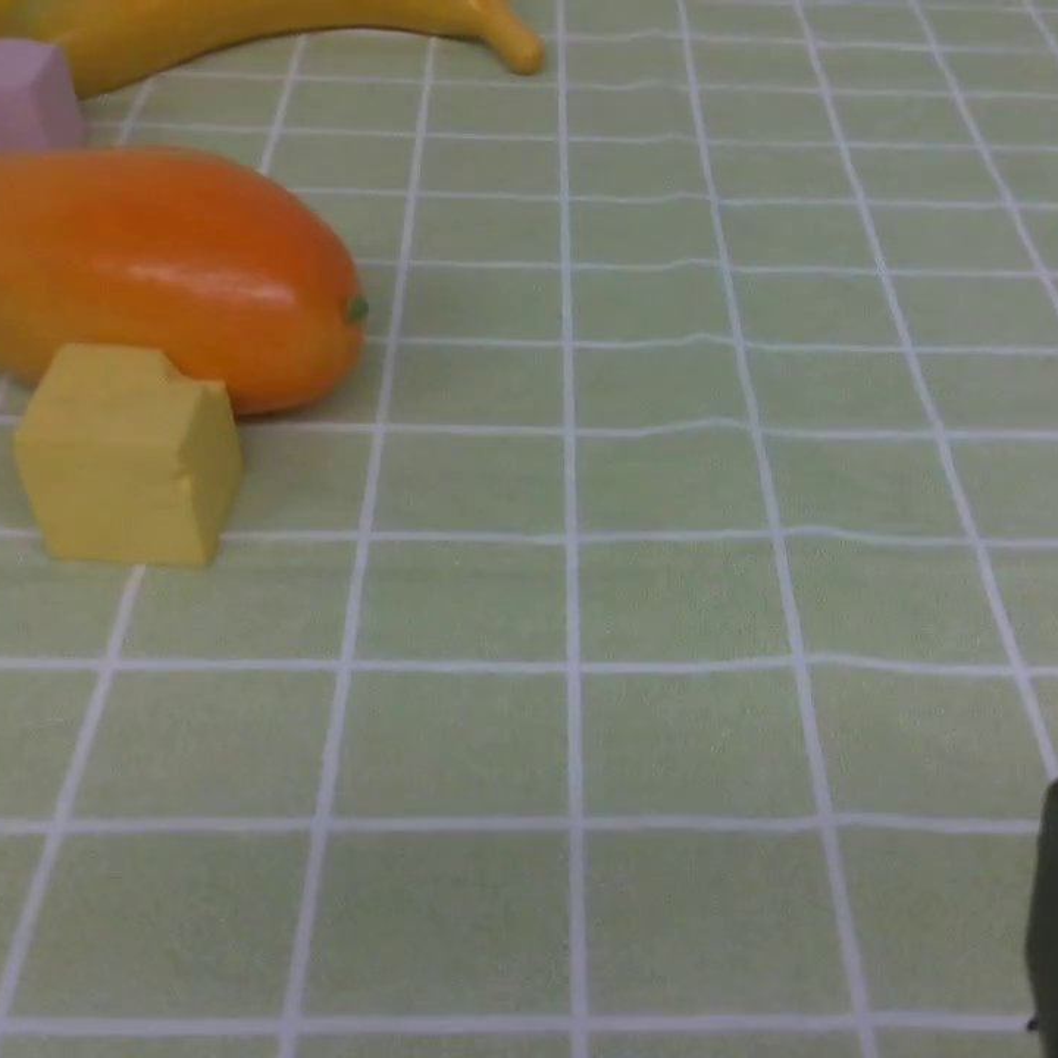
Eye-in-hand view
[request] Is the yellow cube small enough across to fit a 10 centimetres opening? Answer yes or no.
[reply] yes
[request] Camera distance of the yellow cube? [cm]
[reply] 28.3
